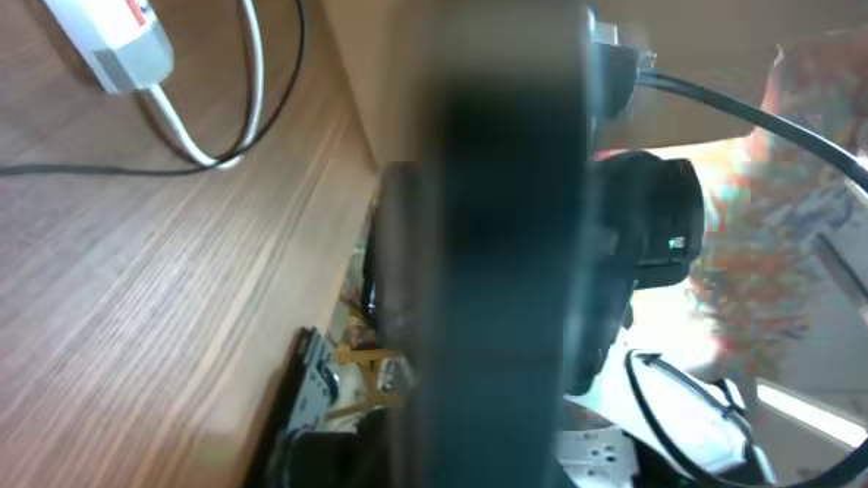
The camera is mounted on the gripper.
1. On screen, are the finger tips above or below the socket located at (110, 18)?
below
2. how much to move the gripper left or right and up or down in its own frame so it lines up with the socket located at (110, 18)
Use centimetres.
left by 22.9 centimetres / up by 6.7 centimetres
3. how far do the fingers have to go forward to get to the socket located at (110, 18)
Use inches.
10.2 inches
